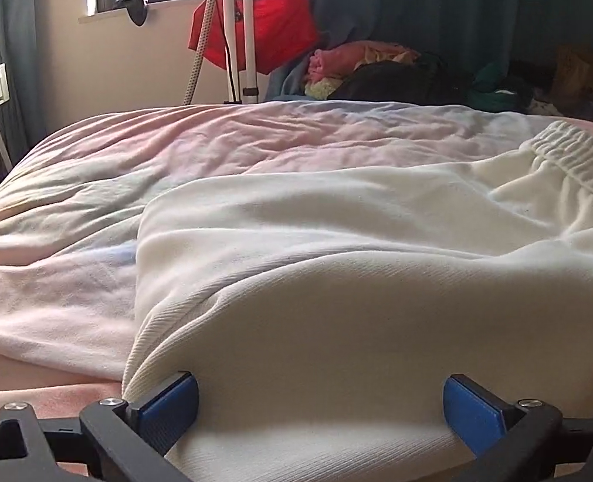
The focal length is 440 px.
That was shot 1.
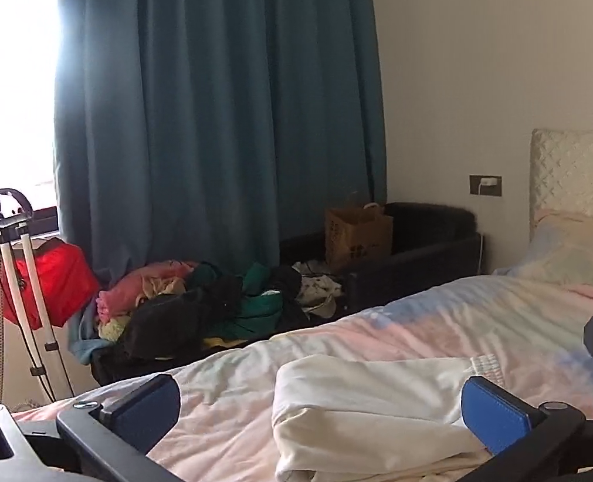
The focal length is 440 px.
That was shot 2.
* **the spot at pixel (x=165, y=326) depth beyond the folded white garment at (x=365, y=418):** 71cm
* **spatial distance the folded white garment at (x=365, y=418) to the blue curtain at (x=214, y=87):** 162cm
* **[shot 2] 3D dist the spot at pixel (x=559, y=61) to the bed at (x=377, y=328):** 121cm
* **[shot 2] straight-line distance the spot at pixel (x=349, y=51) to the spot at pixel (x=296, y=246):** 105cm
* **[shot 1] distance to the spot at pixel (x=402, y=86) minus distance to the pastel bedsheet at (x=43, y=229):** 74cm
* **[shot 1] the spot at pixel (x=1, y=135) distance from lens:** 152cm
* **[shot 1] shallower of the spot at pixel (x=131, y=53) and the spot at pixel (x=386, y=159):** the spot at pixel (x=386, y=159)
